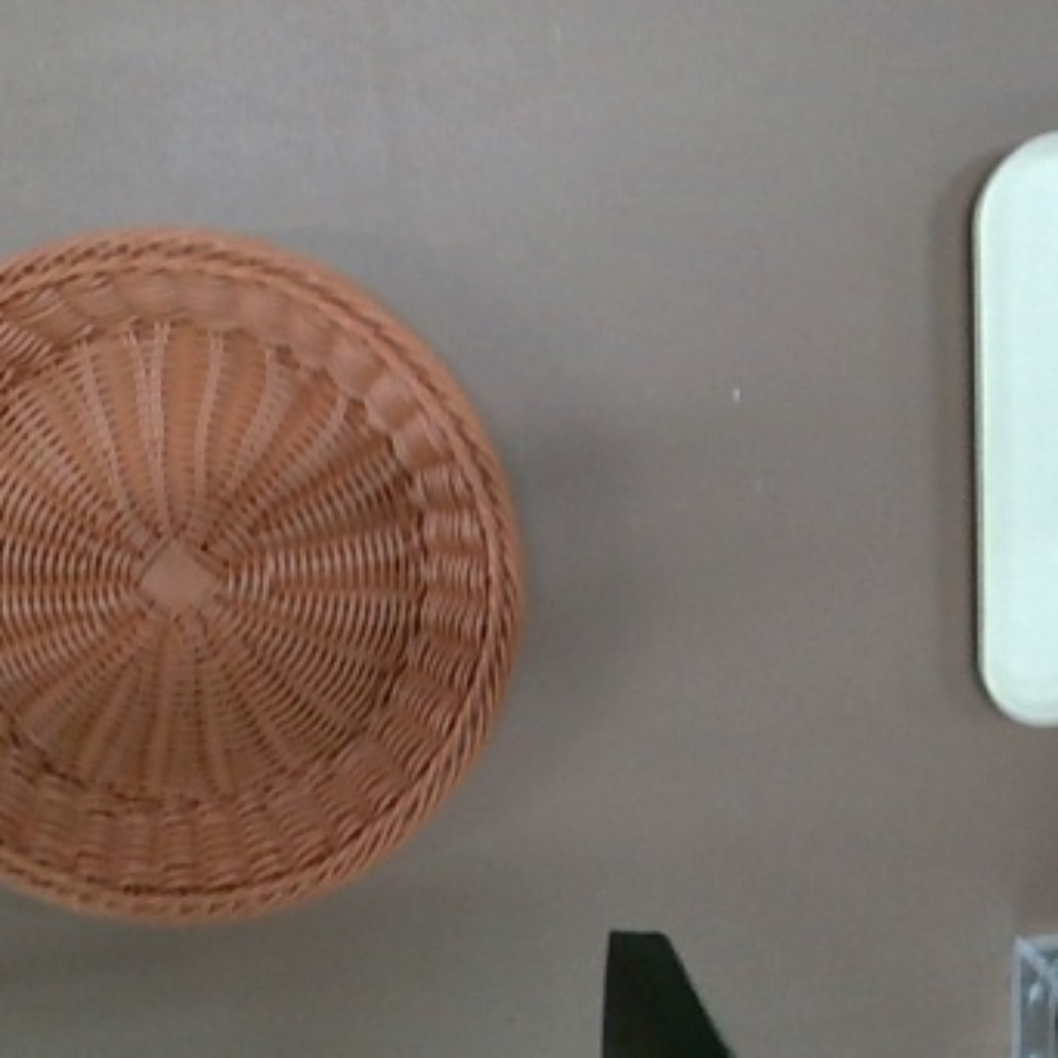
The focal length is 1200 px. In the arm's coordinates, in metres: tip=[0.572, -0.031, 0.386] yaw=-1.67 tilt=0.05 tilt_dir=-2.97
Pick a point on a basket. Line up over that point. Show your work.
Basket: at (165, 573)
Spot straight below the gripper: (306, 502)
Offset right in the image ≈ -0.063 m
Offset up in the image ≈ -0.030 m
Image right, in the arm's axes = (cos(yaw), sin(yaw)) = (cos(-1.67), sin(-1.67)) = (-0.099, -0.995)
Image up, in the arm's axes = (-sin(yaw), cos(yaw)) = (0.995, -0.099)
Move = offset right × image right + offset up × image up = -0.063 × (-0.099, -0.995) + (-0.030) × (0.995, -0.099) = (-0.024, 0.066) m
Goal = tip + move = (0.572, -0.031) + (-0.024, 0.066) = (0.548, 0.035) m
Distance to move = √((-0.024)² + 0.066²) = 0.070 m
Already lined up (within 0.02 m)? 0.070 ≥ 0.02, so no
